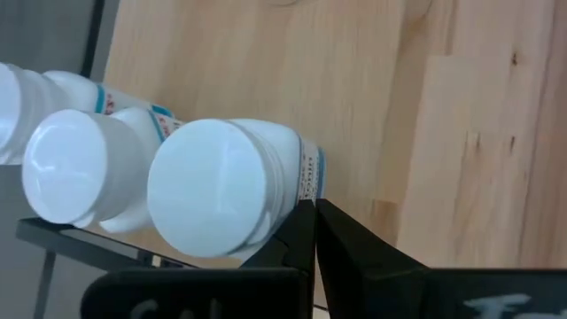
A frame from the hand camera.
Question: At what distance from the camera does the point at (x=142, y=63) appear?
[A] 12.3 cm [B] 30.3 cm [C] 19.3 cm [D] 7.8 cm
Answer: C

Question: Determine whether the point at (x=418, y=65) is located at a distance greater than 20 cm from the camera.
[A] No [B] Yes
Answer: B

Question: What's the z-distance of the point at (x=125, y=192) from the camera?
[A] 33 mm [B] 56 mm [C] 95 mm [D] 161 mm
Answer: C

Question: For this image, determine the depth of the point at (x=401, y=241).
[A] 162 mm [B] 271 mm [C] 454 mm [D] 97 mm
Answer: B

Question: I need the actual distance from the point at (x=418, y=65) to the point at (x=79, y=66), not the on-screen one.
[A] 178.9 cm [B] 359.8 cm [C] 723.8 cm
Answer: A

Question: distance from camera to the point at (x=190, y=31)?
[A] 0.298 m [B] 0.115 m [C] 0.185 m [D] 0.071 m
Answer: C

